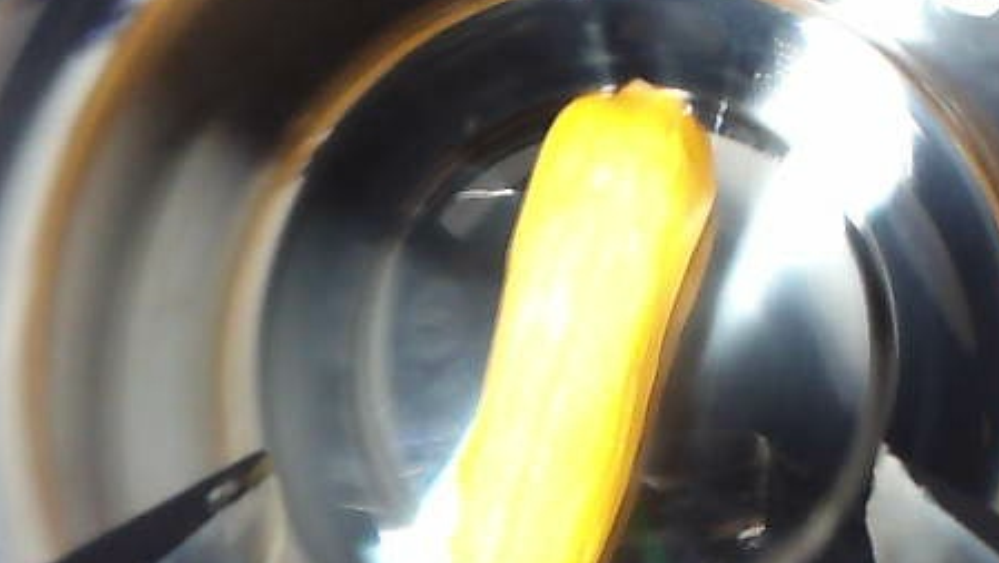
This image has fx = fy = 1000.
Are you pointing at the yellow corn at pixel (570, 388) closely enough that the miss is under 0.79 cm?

no

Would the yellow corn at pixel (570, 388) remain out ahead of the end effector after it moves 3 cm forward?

yes

